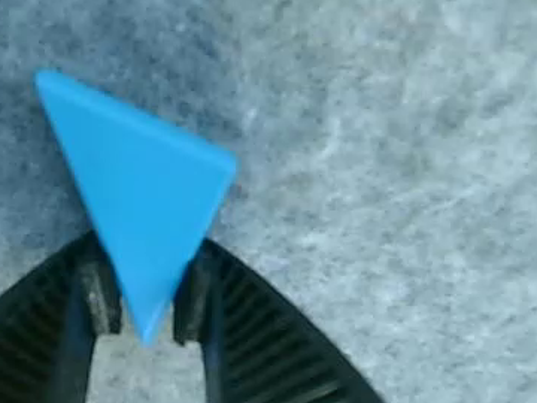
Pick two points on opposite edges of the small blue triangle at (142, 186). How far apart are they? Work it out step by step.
True size ≈ 2.4 cm
Edge pixels: (88, 209), (227, 151)
Size in the image = sqrt((227 - 88)^2 + (209 - 151)^2) = 151 px
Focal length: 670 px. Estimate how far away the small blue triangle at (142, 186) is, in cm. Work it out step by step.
Distance = focal length * true size / size in the image = 670 * 2.4 / 151 = 10.6 cm
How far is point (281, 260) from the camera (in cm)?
12.3
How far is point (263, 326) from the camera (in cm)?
9.9
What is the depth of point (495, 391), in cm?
13.3
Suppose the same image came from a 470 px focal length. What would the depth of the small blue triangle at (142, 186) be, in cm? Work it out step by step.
Distance = focal length * true size / size in the image = 470 * 2.4 / 151 = 7.5 cm
